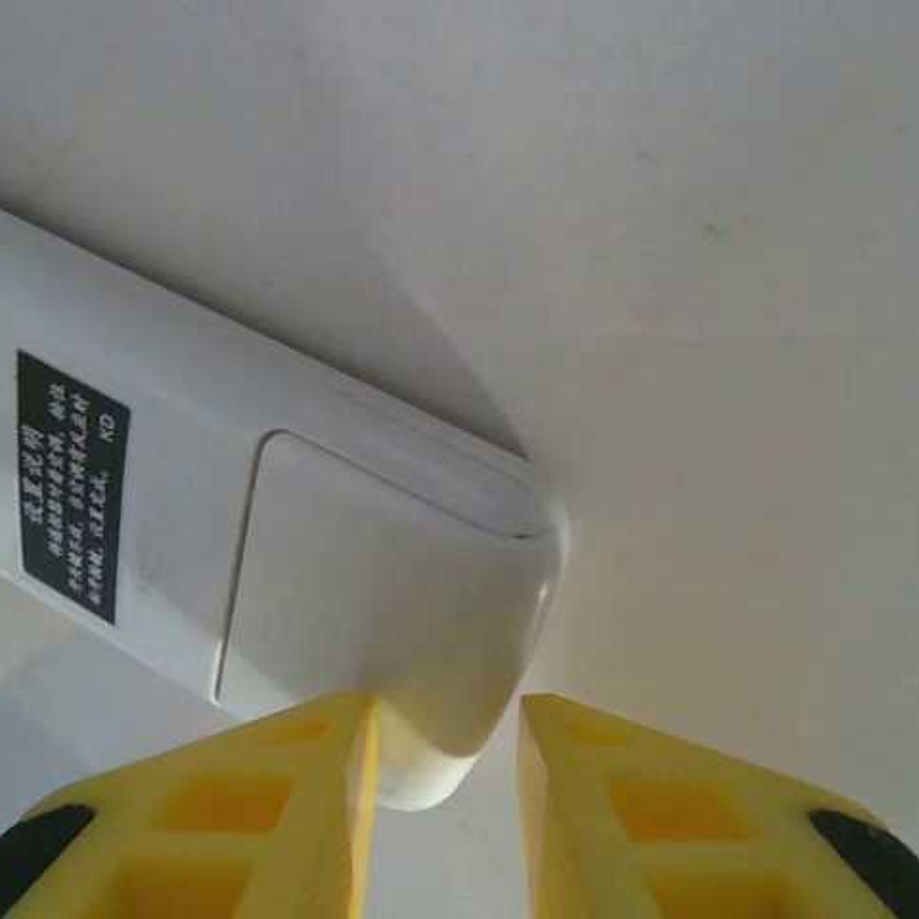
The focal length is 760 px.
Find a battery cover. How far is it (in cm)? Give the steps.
Location: (376, 584)
Endpoints: (239, 584), (518, 685)
Size in pixels = sqrt((518 - 239)^2 + (685 - 584)^2) = 297 px
Real size: about 3.5 cm
Depth = focal length * real size / size in pixels = 760 * 3.5 / 297 = 9.0 cm
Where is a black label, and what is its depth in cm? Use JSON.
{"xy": [73, 483], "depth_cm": 9.6}
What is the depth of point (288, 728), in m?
0.079
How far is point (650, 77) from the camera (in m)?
0.067
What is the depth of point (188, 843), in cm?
5.9
